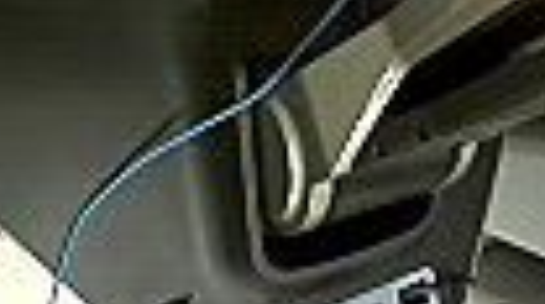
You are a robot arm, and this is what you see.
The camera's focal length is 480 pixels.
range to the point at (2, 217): 12.4 inches
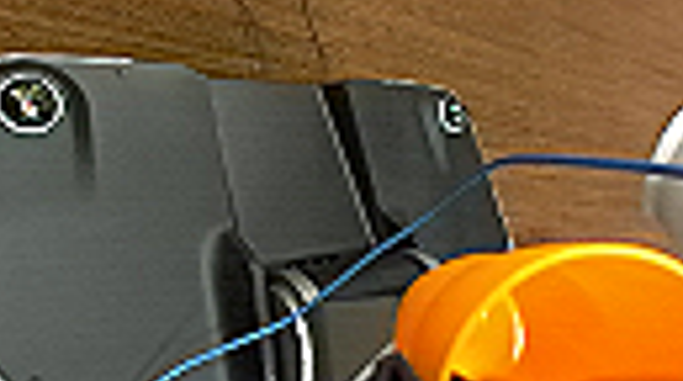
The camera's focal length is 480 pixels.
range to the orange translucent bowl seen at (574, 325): 7.2 inches
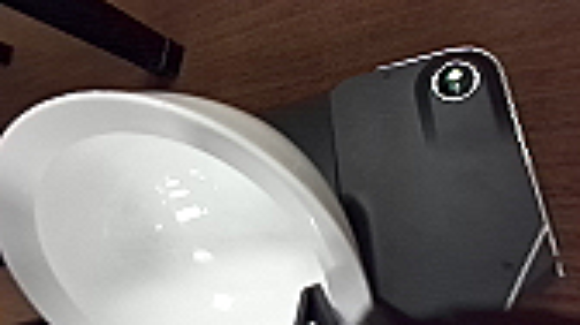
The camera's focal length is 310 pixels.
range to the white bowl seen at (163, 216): 6.7 inches
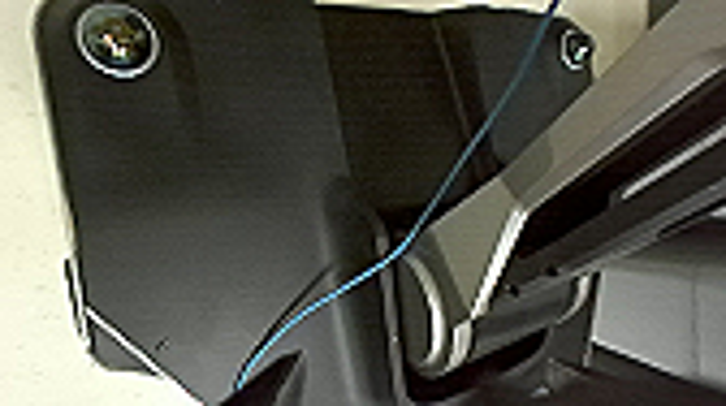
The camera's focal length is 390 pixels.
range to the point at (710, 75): 6.6 inches
